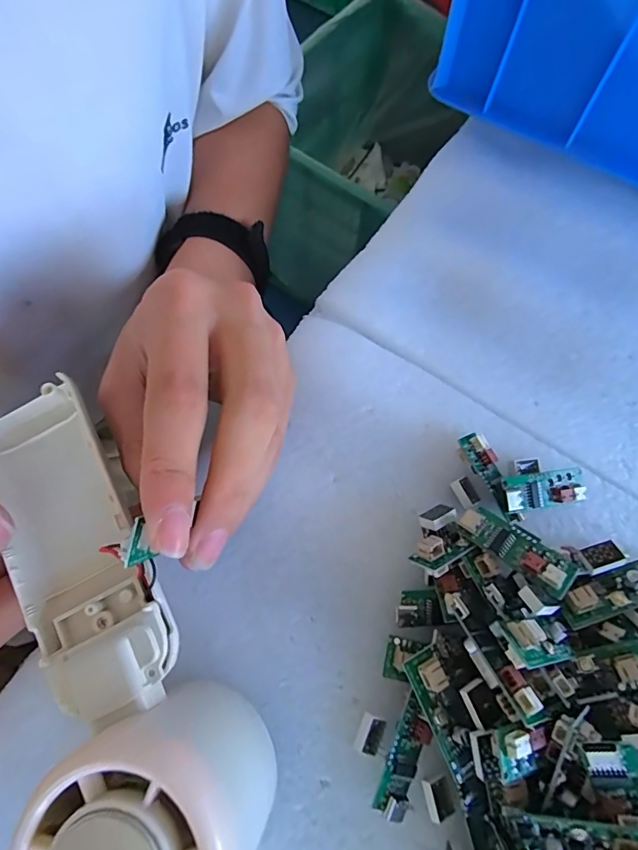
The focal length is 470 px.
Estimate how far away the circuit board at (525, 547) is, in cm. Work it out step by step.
Opposite edges: (466, 511), (572, 585)
Actual size ≈ 4.6 cm
Apparent size = √((572 − 466)² + (585 − 511)²) = 129 px
Depth = focal length × actual size ÷ apparent size = 470 × 4.6 ÷ 129 = 16.8 cm
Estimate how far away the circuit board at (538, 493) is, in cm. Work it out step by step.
Opposite edges: (504, 496), (583, 481)
Actual size ≈ 3.2 cm
Apparent size = √((583 − 504)² + (496 − 481)²) = 80 px
Depth = focal length × actual size ÷ apparent size = 470 × 3.2 ÷ 80 = 18.8 cm
